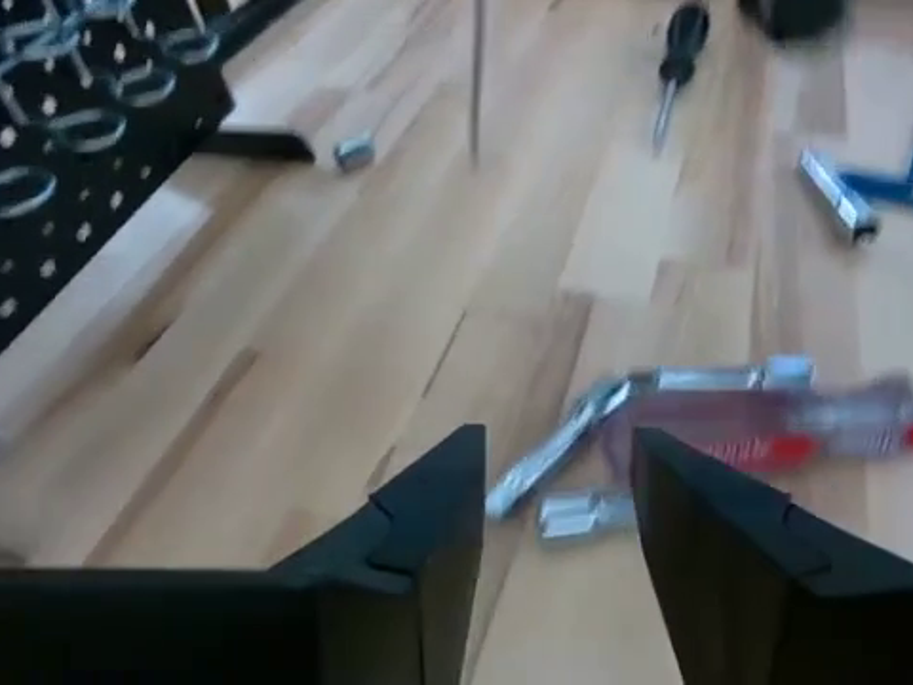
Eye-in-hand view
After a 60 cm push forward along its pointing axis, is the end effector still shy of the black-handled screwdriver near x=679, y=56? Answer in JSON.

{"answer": false}

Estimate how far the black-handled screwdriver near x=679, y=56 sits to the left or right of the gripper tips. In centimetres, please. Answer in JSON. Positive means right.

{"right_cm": 10.2}

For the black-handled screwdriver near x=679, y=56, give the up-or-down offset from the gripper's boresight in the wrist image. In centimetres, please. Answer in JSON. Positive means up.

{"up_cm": 9.8}

